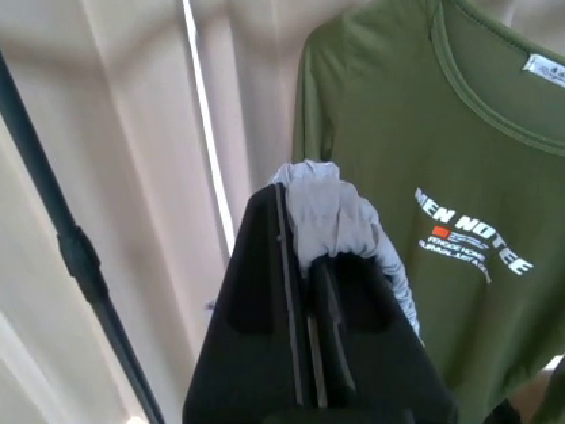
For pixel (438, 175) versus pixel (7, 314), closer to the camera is pixel (438, 175).
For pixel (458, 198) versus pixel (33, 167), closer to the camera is pixel (33, 167).
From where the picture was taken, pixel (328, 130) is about 562 millimetres away.
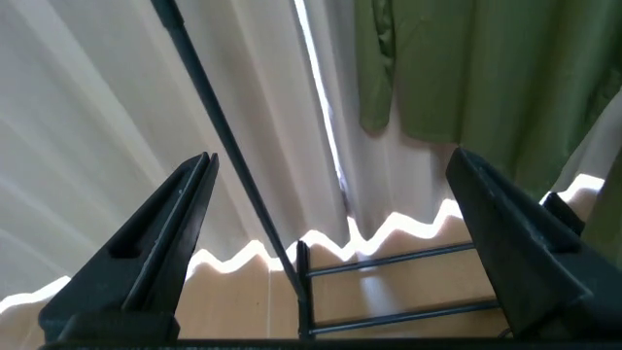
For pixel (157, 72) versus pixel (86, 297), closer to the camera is pixel (86, 297).
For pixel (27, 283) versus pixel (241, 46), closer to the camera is pixel (241, 46).
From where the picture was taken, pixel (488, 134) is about 488 millimetres away.
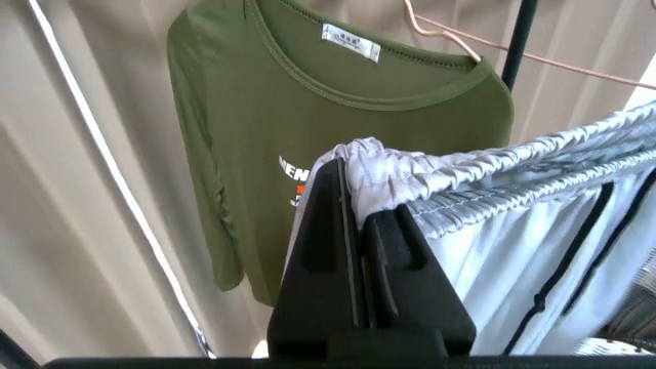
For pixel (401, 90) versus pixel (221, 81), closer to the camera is pixel (401, 90).
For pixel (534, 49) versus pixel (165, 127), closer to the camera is pixel (165, 127).
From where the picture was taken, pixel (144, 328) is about 774 millimetres away.
